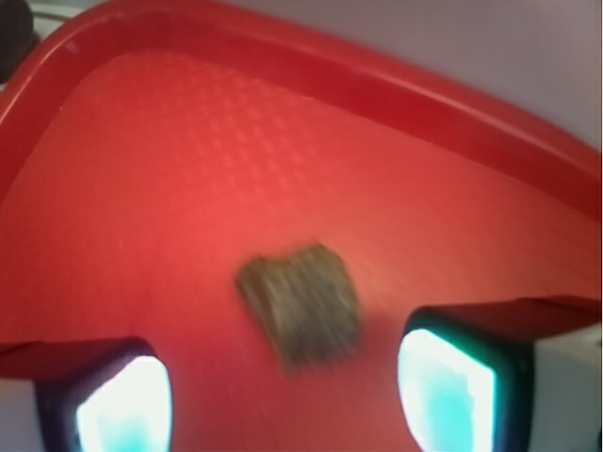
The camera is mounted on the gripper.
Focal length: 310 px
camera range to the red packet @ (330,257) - No red packet in view.
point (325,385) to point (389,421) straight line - 2.5 centimetres.
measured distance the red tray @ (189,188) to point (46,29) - 11.7 centimetres.
